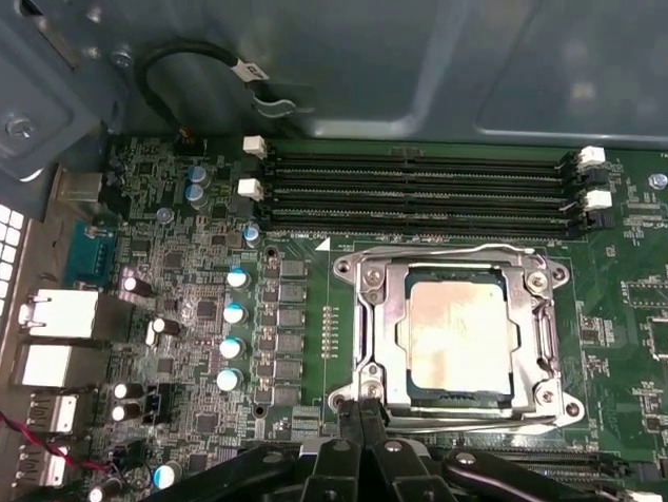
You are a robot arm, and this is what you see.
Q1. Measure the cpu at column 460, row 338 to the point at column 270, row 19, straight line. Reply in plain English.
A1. The vector from the cpu at column 460, row 338 to the point at column 270, row 19 has a length of 13.6 centimetres.

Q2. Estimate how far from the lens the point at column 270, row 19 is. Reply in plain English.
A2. The camera depth at the point at column 270, row 19 is 13.8 centimetres.

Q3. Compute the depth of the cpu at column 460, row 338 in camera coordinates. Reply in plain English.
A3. Measured from the camera, the cpu at column 460, row 338 is 16.7 centimetres away.

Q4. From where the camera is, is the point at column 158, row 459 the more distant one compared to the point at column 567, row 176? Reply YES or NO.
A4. NO.

